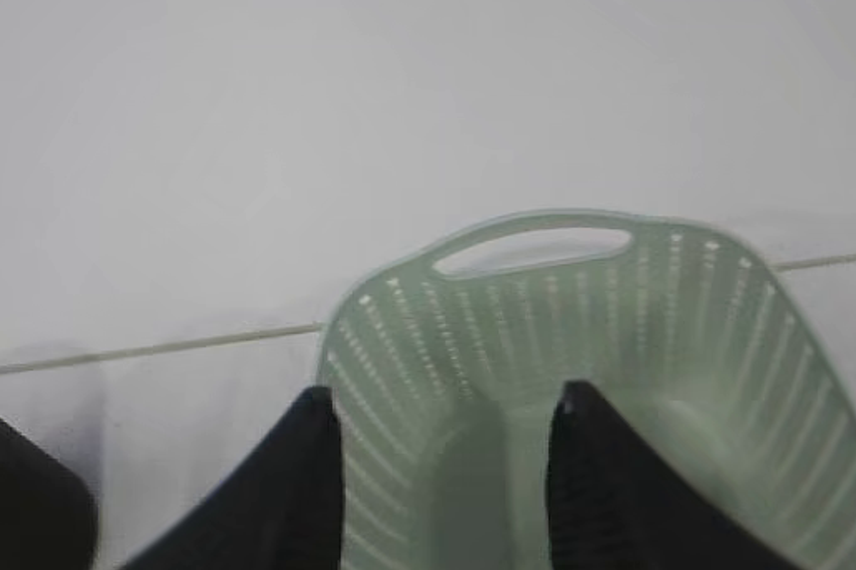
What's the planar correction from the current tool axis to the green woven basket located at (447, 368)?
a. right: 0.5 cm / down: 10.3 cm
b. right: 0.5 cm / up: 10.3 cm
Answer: a
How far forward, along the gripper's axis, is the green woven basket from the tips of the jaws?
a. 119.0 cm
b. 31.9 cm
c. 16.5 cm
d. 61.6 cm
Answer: c
